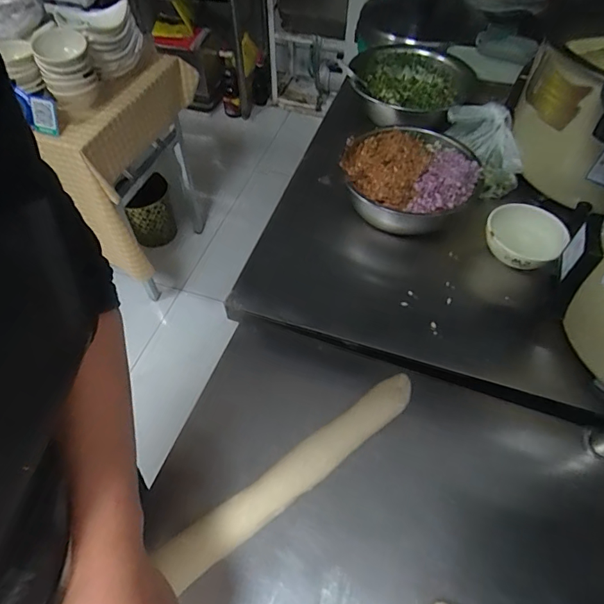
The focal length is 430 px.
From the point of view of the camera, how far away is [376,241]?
0.804m

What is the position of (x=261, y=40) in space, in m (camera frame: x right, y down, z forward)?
(-0.231, -1.475, 2.371)

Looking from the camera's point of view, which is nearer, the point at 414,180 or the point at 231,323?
the point at 414,180

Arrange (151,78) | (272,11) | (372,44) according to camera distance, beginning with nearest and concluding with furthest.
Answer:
(372,44) → (151,78) → (272,11)

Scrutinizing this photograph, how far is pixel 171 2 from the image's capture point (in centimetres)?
201.8

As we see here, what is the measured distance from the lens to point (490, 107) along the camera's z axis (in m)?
0.823

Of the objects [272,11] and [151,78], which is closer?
[151,78]

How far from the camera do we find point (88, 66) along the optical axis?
106.7cm

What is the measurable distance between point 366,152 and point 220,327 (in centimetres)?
101.9

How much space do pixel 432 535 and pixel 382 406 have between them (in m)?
0.150

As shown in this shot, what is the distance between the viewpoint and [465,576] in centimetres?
46.9

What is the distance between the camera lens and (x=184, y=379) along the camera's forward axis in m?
1.659

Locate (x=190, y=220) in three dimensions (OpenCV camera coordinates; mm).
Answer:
(-485, -351, 1828)

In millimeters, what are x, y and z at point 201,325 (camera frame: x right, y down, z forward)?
(-392, 90, 1643)

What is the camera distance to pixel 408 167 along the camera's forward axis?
2.389 feet

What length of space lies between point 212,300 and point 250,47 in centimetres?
153.2

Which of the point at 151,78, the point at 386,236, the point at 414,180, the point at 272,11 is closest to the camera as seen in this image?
the point at 414,180

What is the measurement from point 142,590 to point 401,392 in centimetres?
35.1

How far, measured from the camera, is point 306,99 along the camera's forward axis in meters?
2.433

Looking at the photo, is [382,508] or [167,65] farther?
[167,65]

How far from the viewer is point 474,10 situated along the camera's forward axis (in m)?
1.234

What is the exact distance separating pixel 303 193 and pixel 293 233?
78 mm

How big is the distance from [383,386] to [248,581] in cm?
26.7
